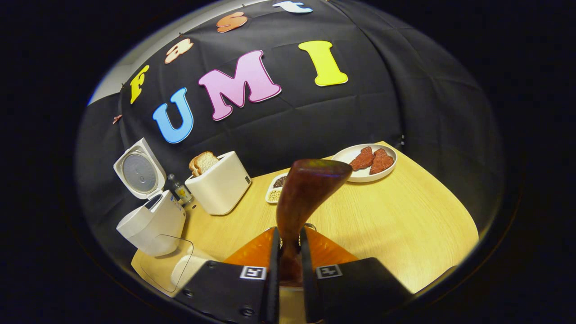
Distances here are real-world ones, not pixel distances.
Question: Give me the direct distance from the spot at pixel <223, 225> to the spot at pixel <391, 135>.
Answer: about 82.7 cm

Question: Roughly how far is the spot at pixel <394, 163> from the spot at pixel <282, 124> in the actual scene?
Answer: about 46.6 cm

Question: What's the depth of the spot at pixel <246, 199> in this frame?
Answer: about 45.2 cm

